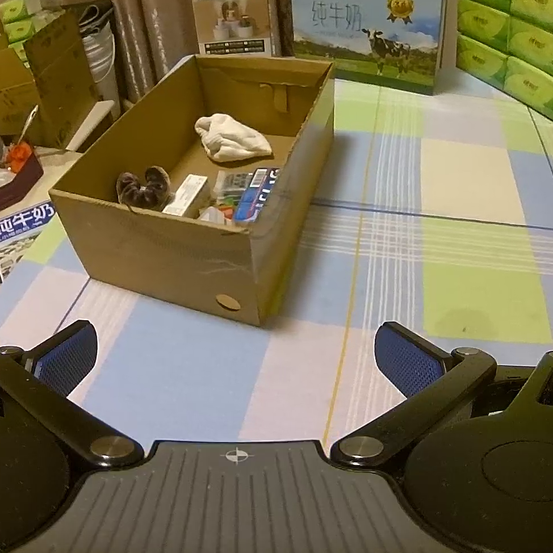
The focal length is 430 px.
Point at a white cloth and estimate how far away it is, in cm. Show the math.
Location: (232, 137)
Endpoints: (200, 142), (259, 132)
Apparent size = sqrt((259 - 200)^2 + (142 - 132)^2) = 60 px
Physical size ≈ 8.5 cm
Depth = focal length * physical size / apparent size = 430 * 8.5 / 60 = 60.9 cm
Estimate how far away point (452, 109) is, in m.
0.658
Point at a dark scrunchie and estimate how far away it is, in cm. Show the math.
Location: (144, 188)
Endpoints: (116, 196), (170, 186)
Apparent size = sqrt((170 - 116)^2 + (196 - 186)^2) = 55 px
Physical size ≈ 6.4 cm
Depth = focal length * physical size / apparent size = 430 * 6.4 / 55 = 50.0 cm
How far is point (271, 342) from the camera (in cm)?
39.2
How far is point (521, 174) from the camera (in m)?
0.521
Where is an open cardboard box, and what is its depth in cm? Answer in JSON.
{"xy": [181, 262], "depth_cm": 37.5}
